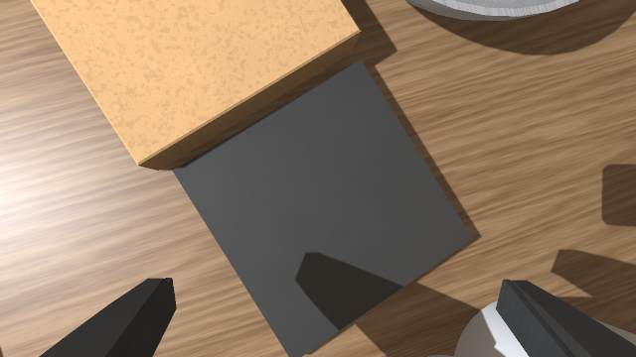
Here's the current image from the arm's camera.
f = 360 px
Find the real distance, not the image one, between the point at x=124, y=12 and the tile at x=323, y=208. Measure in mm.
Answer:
109
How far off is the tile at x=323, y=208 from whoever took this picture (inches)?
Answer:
6.1
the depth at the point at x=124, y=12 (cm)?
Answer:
13.7
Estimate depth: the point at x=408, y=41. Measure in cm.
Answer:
17.3
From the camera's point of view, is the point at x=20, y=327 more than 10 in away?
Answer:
no
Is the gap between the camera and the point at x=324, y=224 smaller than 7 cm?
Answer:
no
